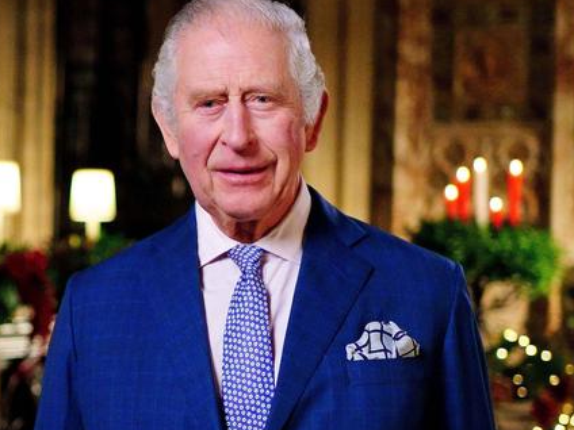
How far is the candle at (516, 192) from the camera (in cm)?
546.5
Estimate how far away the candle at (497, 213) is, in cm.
541.0
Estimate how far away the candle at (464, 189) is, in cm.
562.1
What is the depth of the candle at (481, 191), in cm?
550.0
